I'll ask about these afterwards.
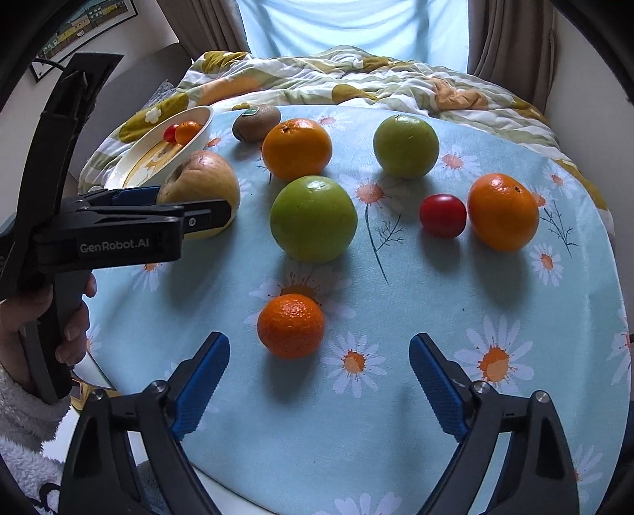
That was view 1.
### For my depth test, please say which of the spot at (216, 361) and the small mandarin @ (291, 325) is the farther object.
The small mandarin @ (291, 325)

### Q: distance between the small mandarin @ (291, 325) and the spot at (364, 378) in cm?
5.3 centimeters

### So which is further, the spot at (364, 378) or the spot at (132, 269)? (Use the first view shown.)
The spot at (132, 269)

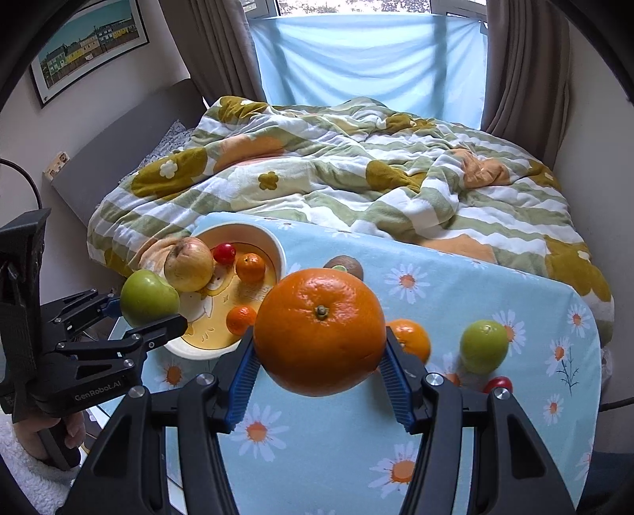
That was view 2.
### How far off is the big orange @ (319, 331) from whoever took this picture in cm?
8.6 centimeters

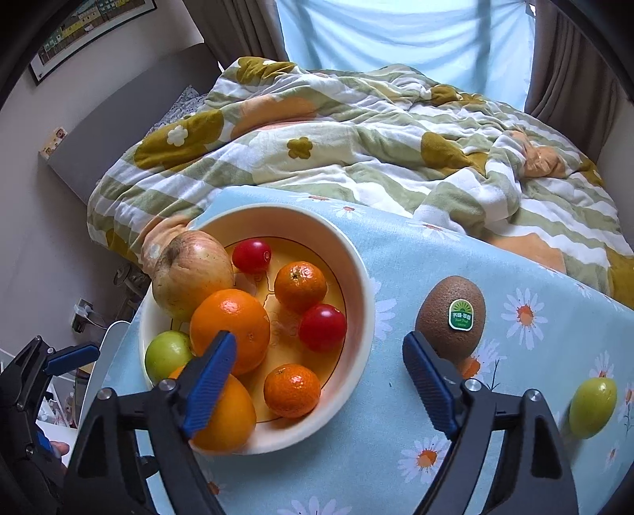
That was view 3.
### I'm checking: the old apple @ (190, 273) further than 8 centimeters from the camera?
Yes

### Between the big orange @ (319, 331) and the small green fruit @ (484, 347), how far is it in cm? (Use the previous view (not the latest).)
18.8 centimeters

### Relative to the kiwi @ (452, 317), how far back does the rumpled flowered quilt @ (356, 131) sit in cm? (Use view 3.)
39.0 centimeters

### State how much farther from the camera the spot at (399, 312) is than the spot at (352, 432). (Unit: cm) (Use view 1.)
2.8 centimeters

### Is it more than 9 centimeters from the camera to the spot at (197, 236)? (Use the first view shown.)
Yes

